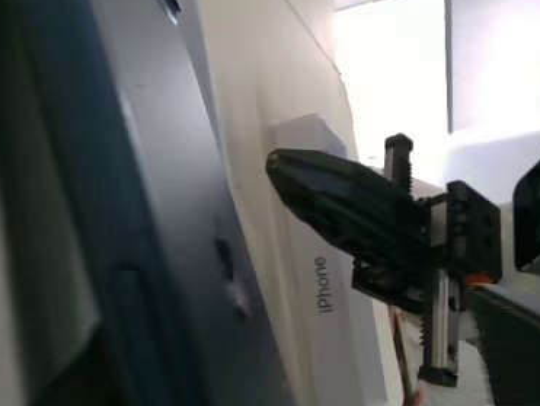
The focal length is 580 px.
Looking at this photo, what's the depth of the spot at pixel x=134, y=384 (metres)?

Looks like 0.062 metres.

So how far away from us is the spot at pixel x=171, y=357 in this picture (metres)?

Estimated at 0.062 metres.

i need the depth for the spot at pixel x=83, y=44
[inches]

That's 2.7 inches.

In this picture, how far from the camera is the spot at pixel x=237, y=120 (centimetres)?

About 27.3 centimetres.

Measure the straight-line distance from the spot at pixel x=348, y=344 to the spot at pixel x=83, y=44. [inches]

About 11.0 inches.

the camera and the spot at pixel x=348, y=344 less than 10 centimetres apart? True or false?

False

